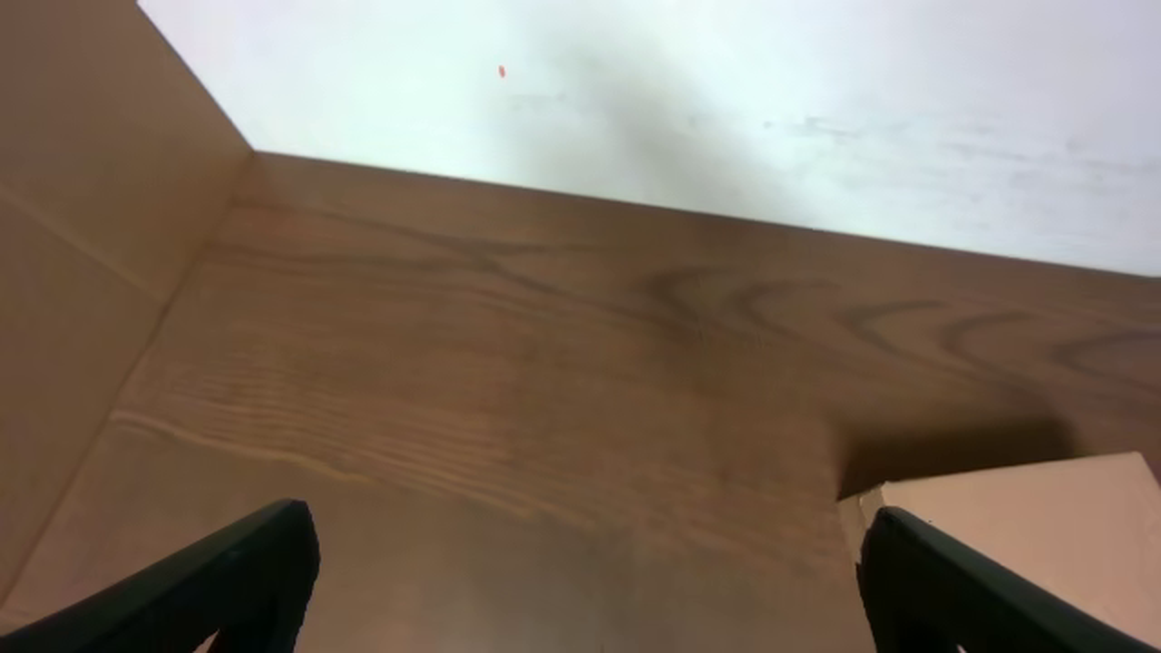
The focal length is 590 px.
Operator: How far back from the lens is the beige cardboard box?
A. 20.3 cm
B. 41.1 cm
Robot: B
